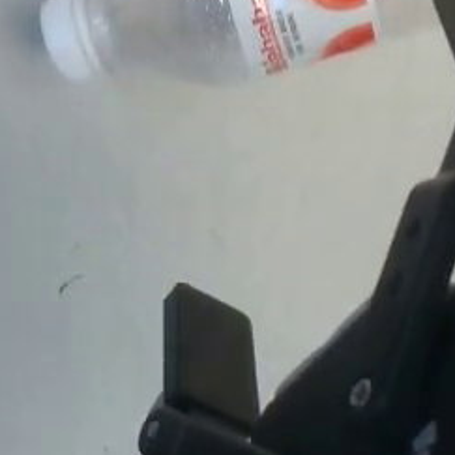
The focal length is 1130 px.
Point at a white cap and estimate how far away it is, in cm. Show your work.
Location: (64, 12)
Edge pixels: (46, 43), (90, 33)
Apparent size = √((90 − 46)² + (43 − 33)²) = 45 px
Physical size ≈ 1.7 cm
Distance = focal length × physical size / apparent size = 1130 × 1.7 / 45 = 42.7 cm
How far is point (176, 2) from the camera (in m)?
0.406
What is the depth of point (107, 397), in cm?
62.3
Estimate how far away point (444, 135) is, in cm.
51.2
